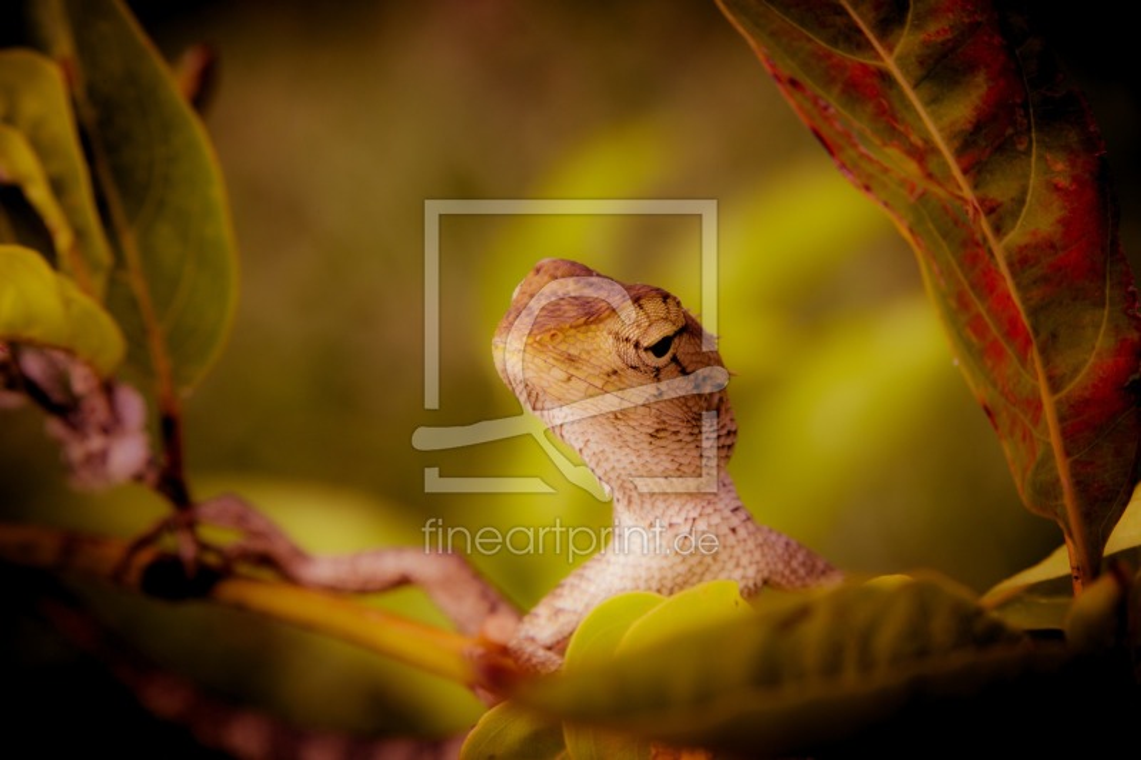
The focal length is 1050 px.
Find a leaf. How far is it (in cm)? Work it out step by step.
Pixel: (797, 669)
Endpoints: (519, 703), (1058, 652)
Size in the image = sqrt((1058 - 519)**2 + (703 - 652)**2) = 541 px
Physical size ~ 5.0 cm
Depth = focal length * physical size / size in the image = 1050 * 5.0 / 541 = 9.7 cm
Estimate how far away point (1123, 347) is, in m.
0.133
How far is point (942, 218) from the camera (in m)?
0.142
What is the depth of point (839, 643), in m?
0.099
